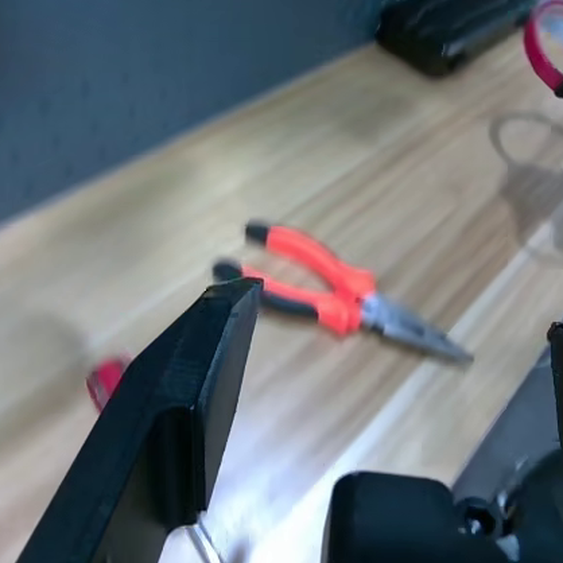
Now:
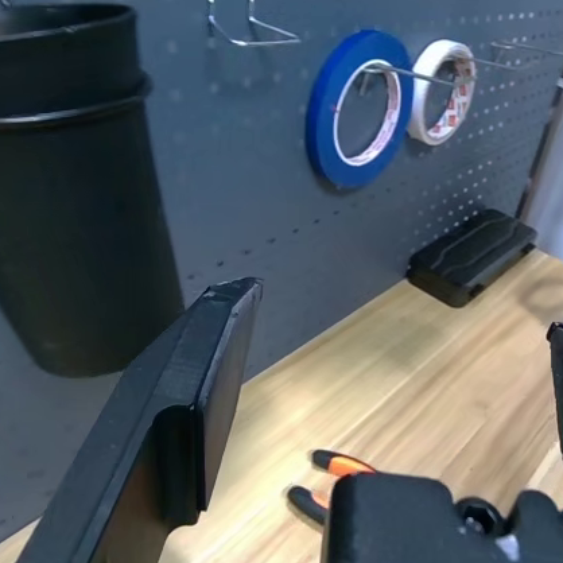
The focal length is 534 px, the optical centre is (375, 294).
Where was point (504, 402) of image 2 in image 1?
[480, 186]
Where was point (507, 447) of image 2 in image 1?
[479, 234]
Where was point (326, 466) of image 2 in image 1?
[263, 242]
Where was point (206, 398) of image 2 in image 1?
on the gripper
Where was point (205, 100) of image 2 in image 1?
out of view
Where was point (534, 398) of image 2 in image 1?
[515, 184]
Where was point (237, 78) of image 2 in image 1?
out of view
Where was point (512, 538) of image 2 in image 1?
on the gripper
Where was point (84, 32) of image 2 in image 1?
out of view
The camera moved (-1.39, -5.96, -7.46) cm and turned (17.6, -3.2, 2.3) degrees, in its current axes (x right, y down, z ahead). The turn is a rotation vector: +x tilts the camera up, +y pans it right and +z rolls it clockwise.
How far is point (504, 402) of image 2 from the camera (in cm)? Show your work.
Same point in image 1: (480, 186)
Lens distortion: small
Without the rotation = (480, 186) rotated by (-17.6, 3.2, -2.3) degrees = (509, 347)
Disparity in y = 347 − 402 = -55 px
Pixels from centre = 347 − 294 = 53 px
Depth = (focal length × move down − pixels from centre × move ahead) / disparity = (534 × (-5.96) − 53 × (-7.46)) / (-55) = (-3182.64 − (-395.38)) / (-55) = -2787.26 / (-55) = 50.7 cm
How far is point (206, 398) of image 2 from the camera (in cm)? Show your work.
Same point in image 1: it moves with the camera, so can't triangulate
Estimated depth ≈ 8.1 cm
